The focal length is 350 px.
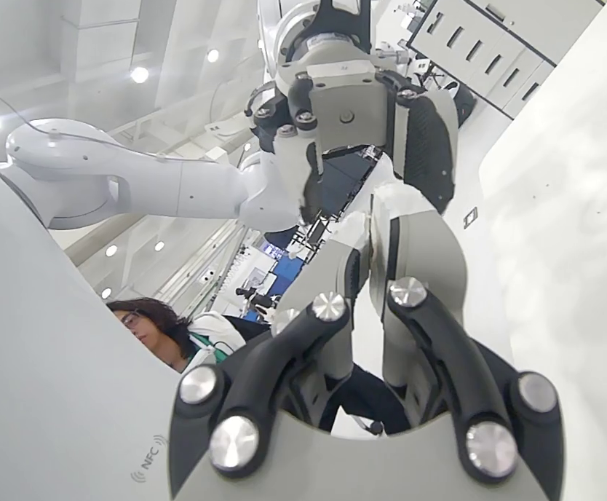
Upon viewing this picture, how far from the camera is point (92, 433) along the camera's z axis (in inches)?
12.87

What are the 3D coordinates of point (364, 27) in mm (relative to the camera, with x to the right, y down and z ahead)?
(41, -151, 215)

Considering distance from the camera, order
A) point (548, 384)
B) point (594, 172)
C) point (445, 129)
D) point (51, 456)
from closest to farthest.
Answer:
1. point (548, 384)
2. point (445, 129)
3. point (594, 172)
4. point (51, 456)

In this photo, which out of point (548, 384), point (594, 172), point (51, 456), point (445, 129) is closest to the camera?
point (548, 384)

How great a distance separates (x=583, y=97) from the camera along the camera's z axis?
30.1 centimetres

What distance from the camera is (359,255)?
0.106 m

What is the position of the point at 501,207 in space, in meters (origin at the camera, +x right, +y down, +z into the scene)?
(0.226, -0.047, 0.367)

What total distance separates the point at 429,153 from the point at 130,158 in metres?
0.427

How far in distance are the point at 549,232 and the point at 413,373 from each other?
256 millimetres

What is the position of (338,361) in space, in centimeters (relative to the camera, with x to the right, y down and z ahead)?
(1.0, 2.9, 9.4)

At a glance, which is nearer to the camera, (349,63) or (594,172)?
(349,63)

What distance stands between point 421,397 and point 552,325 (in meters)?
0.195

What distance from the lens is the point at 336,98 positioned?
179 millimetres

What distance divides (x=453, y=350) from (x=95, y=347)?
14.95 inches

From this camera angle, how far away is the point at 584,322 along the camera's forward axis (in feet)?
0.647

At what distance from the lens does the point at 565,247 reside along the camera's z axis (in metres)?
0.242

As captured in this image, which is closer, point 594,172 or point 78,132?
point 594,172

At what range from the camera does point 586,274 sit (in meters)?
0.212

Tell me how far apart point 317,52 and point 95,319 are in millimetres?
343

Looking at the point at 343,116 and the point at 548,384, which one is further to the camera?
the point at 343,116

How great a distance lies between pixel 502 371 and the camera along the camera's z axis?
0.075 m

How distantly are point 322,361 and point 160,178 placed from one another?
1.546 feet

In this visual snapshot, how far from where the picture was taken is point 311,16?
8.83 inches
